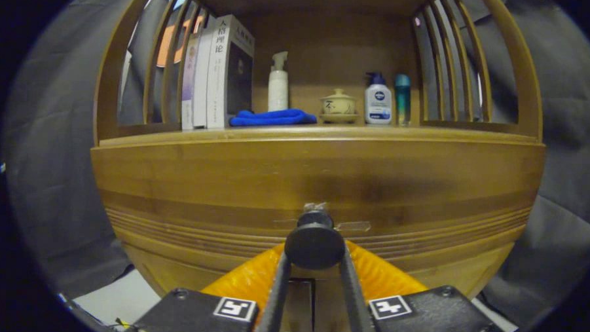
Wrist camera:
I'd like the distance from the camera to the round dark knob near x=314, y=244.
4.6 in
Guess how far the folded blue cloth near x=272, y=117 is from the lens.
14.0 in
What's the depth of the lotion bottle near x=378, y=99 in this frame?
16.8 in
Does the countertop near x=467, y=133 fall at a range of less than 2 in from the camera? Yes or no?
No
